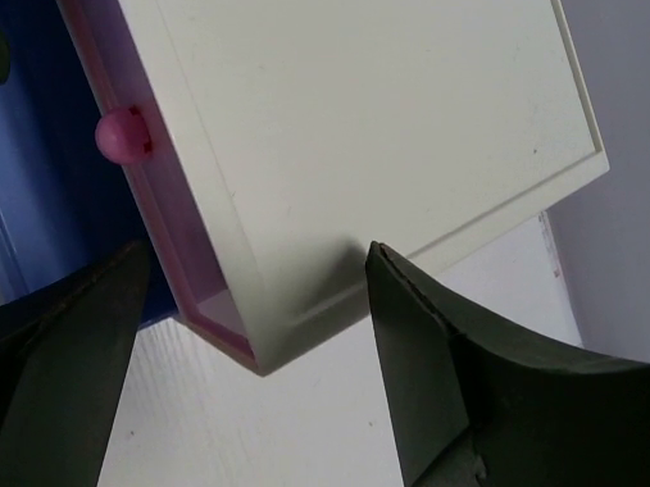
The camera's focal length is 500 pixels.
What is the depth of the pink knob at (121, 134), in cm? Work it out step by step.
True size ≈ 1.7 cm
Endpoints: (113, 111), (131, 163)
Size in pixels = √((131 − 113)² + (163 − 111)²) = 55 px
Distance = focal length × true size / size in pixels = 500 × 1.7 / 55 = 15.5 cm
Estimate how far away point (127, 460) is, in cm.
26.8
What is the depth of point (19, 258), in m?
0.251
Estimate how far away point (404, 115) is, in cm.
16.0
